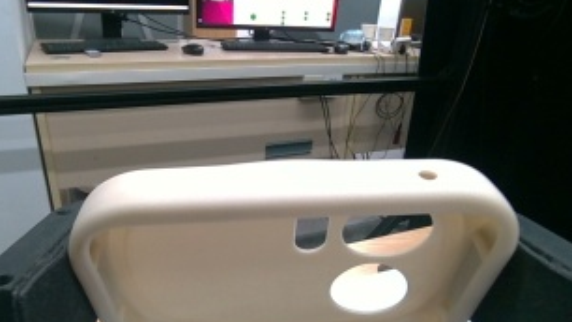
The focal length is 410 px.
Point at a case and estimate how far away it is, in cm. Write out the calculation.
Position in the image: (288, 279)
Edge pixels: (85, 289), (488, 289)
Span in the image = 488 - 85 = 403 px
Real span ≈ 7.6 cm
Depth = focal length × real span / span in the image = 410 × 7.6 / 403 = 7.7 cm
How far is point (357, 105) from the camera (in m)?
1.68
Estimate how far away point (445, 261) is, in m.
0.08
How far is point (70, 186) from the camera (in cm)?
140.9
